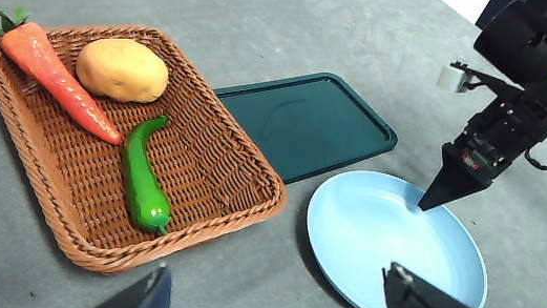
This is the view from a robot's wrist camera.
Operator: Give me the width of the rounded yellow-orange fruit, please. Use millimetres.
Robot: Close to 91 mm.
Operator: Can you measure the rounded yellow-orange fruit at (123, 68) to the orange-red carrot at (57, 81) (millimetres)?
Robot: approx 64 mm
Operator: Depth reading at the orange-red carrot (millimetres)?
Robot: Roughly 452 mm.
